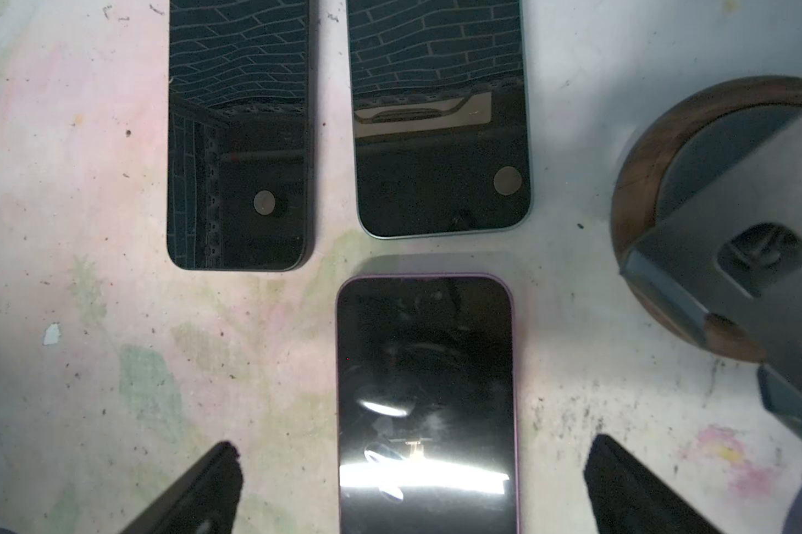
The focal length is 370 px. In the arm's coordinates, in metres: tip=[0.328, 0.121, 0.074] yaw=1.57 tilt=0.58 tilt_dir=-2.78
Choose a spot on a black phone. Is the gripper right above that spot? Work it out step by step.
Black phone: at (425, 426)
Going straight down, the gripper lands at: (433, 393)
Offset right in the image ≈ -0.003 m
Offset up in the image ≈ -0.013 m
Image right, in the arm's axes = (cos(yaw), sin(yaw)) = (cos(1.57), sin(1.57)) = (0.001, 1.000)
Image up, in the arm's axes = (-sin(yaw), cos(yaw)) = (-1.000, 0.001)
Move = offset right × image right + offset up × image up = -0.003 × (0.001, 1.000) + (-0.013) × (-1.000, 0.001) = (0.013, -0.003) m
New position = tip + move = (0.328, 0.121) + (0.013, -0.003) = (0.341, 0.118) m
Length of the move = √(0.013² + (-0.003)²) = 0.013 m
Lined up (within 0.02 m)? 0.013 < 0.02, so yes
